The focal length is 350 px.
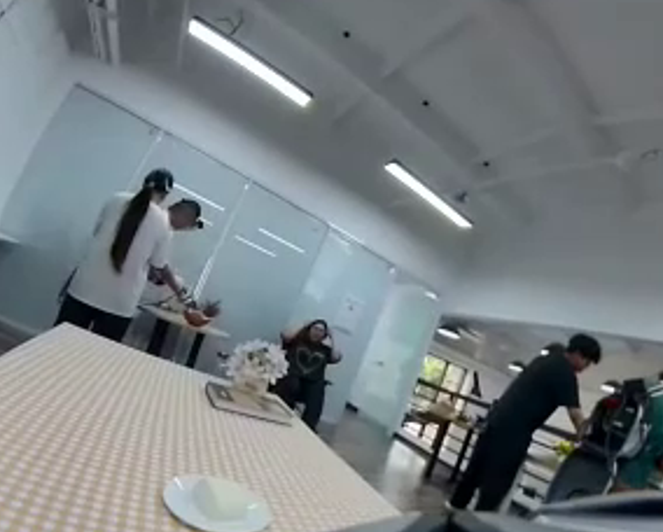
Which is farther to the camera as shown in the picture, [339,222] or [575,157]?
[339,222]

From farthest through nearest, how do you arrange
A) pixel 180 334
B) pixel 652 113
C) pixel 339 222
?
pixel 339 222, pixel 180 334, pixel 652 113

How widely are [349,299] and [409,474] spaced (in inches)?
89.46

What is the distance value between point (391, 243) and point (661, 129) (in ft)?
11.370

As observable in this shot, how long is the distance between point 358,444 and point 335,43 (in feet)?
14.116

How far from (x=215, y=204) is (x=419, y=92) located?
8.060 ft

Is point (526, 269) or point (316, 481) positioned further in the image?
point (526, 269)

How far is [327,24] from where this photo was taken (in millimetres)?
3321

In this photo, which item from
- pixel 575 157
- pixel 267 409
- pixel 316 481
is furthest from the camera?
pixel 575 157

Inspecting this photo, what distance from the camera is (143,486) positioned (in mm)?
427

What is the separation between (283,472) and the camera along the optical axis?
653 mm

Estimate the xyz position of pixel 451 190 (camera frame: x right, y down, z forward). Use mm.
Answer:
(1603, -1092, 4696)

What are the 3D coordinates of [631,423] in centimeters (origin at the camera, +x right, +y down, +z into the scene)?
(140.7, 72.4, 115.8)

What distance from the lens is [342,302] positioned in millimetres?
4508

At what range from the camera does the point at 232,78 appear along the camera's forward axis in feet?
13.360

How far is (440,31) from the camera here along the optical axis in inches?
108.39

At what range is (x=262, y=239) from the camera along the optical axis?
418.7 cm

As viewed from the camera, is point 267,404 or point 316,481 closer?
point 316,481

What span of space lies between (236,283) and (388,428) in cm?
297.0

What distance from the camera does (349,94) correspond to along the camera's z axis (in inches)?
155.46

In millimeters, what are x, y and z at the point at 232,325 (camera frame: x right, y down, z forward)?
(-1115, 635, 3986)

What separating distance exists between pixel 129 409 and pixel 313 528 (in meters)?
0.455

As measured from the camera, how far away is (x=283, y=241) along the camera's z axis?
428.0 cm
